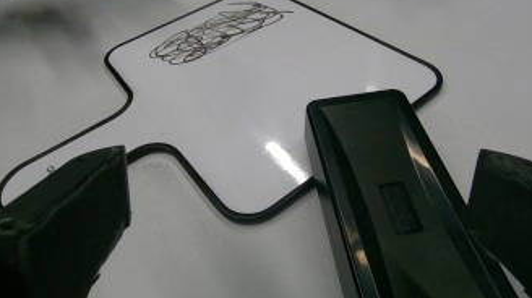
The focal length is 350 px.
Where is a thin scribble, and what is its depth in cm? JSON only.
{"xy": [197, 41], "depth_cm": 27.6}
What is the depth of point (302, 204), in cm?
16.8
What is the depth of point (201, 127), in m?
0.21
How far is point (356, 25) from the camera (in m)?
0.27
